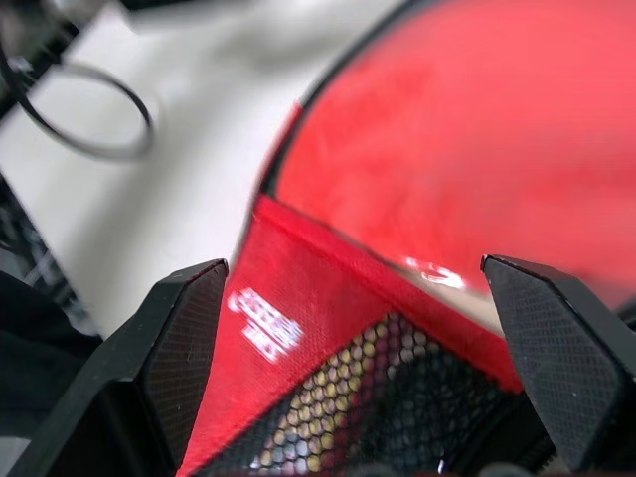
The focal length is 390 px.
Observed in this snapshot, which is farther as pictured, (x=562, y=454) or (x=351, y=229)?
(x=351, y=229)

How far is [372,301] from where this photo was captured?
0.135 m

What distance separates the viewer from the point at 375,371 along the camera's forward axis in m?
0.126

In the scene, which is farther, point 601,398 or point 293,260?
point 293,260

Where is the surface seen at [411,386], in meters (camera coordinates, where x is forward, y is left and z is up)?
(0.120, -0.030, -0.046)

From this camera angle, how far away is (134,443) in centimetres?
6.1

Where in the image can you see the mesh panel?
(397,397)

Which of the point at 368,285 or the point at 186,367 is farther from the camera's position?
the point at 368,285

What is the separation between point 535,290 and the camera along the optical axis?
0.260 feet

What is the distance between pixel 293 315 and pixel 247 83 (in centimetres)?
19.2

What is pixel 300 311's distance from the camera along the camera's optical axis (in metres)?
0.145

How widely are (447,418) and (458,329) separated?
2.6cm

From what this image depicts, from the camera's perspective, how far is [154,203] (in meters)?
0.266

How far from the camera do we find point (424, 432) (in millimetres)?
114

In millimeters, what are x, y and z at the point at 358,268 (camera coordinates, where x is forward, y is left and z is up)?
(142, -16, -11)

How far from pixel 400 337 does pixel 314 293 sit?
36 mm

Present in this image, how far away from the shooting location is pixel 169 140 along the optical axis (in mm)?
290

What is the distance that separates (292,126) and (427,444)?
5.84 inches
